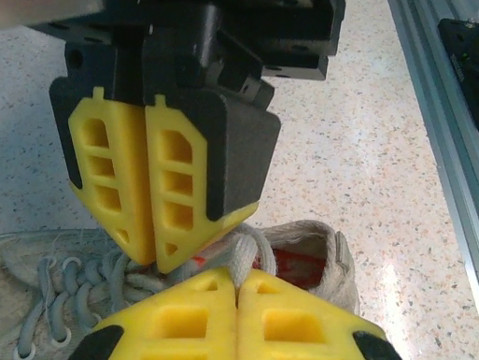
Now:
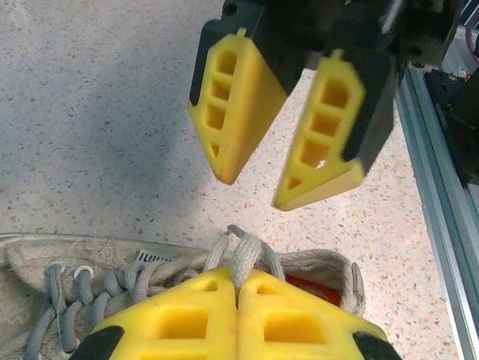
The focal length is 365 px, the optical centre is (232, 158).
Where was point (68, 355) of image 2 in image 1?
[59, 345]
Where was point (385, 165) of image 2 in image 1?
[394, 128]
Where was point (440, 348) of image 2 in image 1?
[458, 312]
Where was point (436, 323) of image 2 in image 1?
[454, 286]
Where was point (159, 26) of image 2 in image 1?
hidden
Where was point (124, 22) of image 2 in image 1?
hidden
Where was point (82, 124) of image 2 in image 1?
hidden
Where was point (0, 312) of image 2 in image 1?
[1, 308]
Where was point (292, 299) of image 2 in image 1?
on the gripper
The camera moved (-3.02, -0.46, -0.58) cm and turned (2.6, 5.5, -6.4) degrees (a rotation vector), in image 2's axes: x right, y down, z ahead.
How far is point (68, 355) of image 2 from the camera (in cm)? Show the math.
Match in image 1: (59, 345)
Lens distortion: small
With the camera's turn undone = (59, 345) rotated by (-2.6, -5.5, 6.4) degrees = (-14, 353)
Shift in x = -14 - 68 = -82 px
Pixels from centre = -14 - 232 = -246 px
Depth = (focal length * move right - pixels from centre * move ahead) / shift = (365 * (-3.02) - (-246) * (-0.58)) / (-82) = (-1102.3 - 142.68) / (-82) = -1244.98 / (-82) = 15.2 cm
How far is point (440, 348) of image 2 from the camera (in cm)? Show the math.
Match in image 1: (458, 312)
Lens distortion: small
With the camera's turn undone = (458, 312) rotated by (-2.6, -5.5, 6.4) degrees = (398, 345)
Shift in x = 398 - 440 = -42 px
Pixels from centre = 398 - 232 = 166 px
Depth = (focal length * move right - pixels from centre * move ahead) / shift = (365 * (-3.02) - 166 * (-0.58)) / (-42) = (-1102.3 - (-96.28)) / (-42) = -1006.02 / (-42) = 24.0 cm
